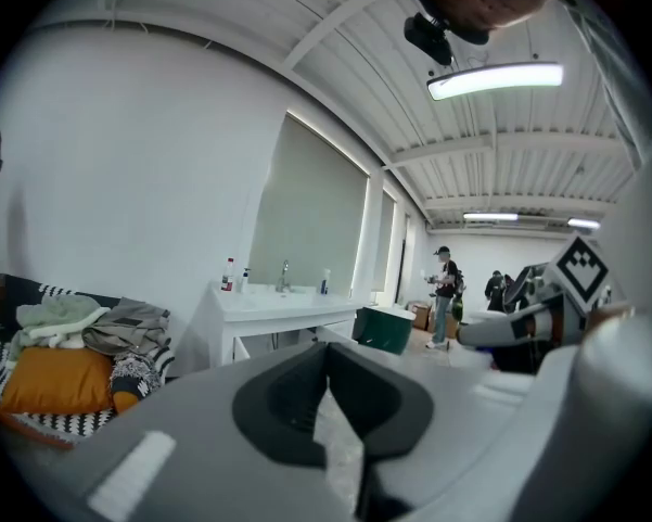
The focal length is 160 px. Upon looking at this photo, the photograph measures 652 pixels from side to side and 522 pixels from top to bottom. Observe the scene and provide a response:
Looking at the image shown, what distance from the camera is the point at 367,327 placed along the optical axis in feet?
5.769

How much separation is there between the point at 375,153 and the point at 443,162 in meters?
1.098

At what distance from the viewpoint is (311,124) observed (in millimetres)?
1458

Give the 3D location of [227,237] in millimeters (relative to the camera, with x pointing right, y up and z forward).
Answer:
(-659, 161, 988)

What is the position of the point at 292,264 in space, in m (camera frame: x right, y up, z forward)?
(-0.325, -0.032, 1.561)

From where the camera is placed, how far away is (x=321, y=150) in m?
1.667

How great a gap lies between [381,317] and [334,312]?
88.6 centimetres

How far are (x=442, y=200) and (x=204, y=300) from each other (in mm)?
4279

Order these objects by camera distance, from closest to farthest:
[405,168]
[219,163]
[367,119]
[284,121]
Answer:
[219,163] → [284,121] → [367,119] → [405,168]

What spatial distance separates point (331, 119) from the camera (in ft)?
5.037

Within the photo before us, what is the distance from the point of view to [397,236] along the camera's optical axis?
297.3cm

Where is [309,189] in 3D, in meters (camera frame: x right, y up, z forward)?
(-0.167, 0.745, 1.612)

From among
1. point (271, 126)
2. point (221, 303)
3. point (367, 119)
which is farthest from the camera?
point (367, 119)

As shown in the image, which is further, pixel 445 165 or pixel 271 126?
pixel 445 165

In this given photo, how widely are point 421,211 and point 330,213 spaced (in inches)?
124.50

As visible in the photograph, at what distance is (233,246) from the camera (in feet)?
3.357

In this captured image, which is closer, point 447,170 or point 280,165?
point 280,165

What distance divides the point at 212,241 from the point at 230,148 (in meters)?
0.676

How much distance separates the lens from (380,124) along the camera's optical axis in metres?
1.663

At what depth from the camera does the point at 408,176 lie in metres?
2.589

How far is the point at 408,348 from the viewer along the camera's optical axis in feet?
6.798

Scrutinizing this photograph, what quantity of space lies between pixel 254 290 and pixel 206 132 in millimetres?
1155

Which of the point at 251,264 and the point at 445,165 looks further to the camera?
the point at 445,165
